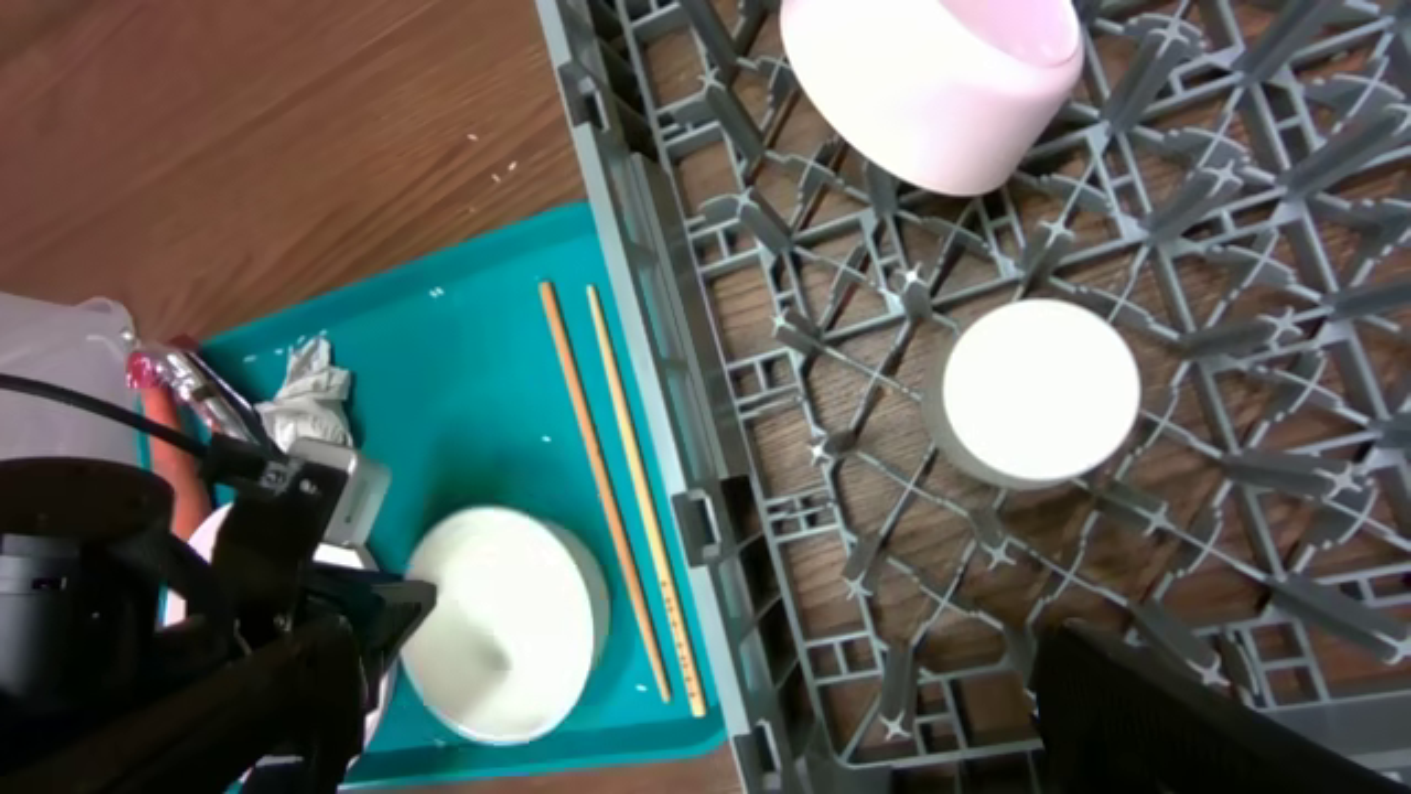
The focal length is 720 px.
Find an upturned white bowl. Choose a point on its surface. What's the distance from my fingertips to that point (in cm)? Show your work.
Where the fingertips would meet: at (697, 657), depth: about 9.5 cm
Upturned white bowl: at (1041, 395), depth: about 22.0 cm
Ahead = object depth - fingertip depth = 22.0 - 9.5 = 12.5 cm
Right of the fingertips: about 10.6 cm
Down from the fingertips: about -3.4 cm
Total distance = sqrt(ahead^2 + right^2 + down^2) = sqrt(12.5^2 + 10.6^2 + (-3.4)^2) = 16.7 cm
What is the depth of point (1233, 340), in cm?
27.6
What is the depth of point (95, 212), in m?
0.552
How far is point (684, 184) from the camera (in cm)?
38.6
